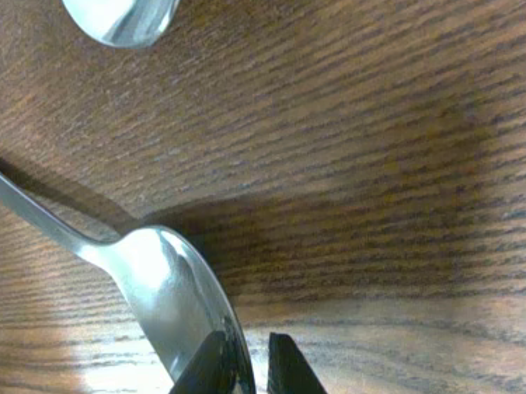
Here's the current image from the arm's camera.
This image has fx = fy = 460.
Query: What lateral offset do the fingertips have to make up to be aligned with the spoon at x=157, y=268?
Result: 1.0 inches left
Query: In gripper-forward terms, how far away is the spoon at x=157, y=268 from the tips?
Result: 1.4 inches
